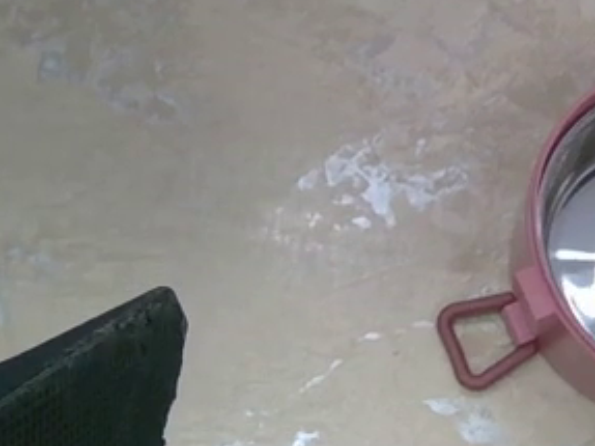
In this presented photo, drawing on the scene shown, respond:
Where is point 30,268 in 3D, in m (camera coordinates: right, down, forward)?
(-0.112, 0.018, 0.426)

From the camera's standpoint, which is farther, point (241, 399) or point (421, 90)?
point (421, 90)

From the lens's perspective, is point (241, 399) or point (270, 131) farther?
point (270, 131)

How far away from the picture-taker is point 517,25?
43.9cm

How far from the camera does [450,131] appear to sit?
1.392 ft

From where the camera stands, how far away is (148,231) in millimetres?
425

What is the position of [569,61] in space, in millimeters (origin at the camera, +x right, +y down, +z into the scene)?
(136, -81, 430)

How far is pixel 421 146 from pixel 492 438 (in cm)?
13.8

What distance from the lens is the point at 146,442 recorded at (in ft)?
0.459

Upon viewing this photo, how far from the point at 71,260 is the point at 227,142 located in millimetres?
84

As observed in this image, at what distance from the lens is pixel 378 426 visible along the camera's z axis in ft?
1.263

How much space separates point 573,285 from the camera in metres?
0.390

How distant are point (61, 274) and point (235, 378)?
90mm

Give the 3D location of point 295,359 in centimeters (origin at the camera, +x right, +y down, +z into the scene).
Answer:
(0.1, 5.8, 39.9)

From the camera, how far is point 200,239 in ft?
1.381

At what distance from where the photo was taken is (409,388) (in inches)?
15.29

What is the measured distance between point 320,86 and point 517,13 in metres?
0.108

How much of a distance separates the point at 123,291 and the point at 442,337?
0.460ft

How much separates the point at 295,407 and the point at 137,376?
265 millimetres

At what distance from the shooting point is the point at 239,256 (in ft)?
1.366
